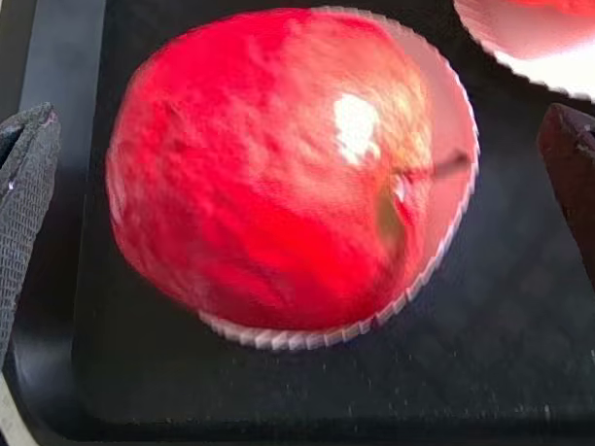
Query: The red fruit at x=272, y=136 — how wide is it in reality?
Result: 7.0 cm
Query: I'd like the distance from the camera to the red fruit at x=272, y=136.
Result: 12.3 cm
